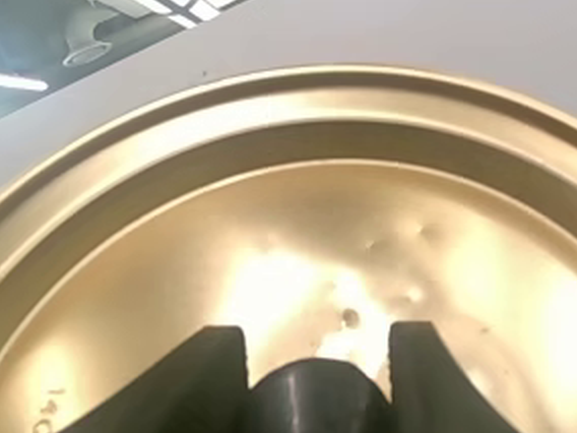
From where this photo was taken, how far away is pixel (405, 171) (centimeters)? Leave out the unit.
17.6
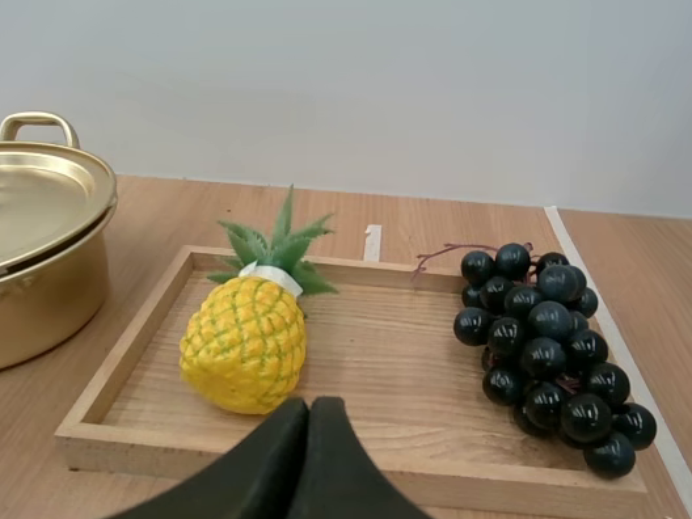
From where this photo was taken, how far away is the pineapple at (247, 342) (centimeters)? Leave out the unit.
22.5
